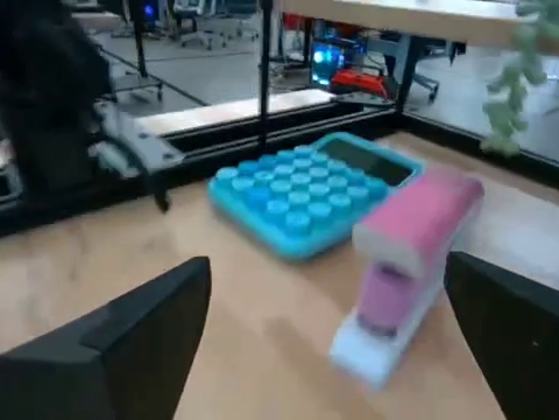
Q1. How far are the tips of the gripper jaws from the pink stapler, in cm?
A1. 5.7 centimeters

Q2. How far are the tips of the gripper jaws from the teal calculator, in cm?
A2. 16.0 centimeters

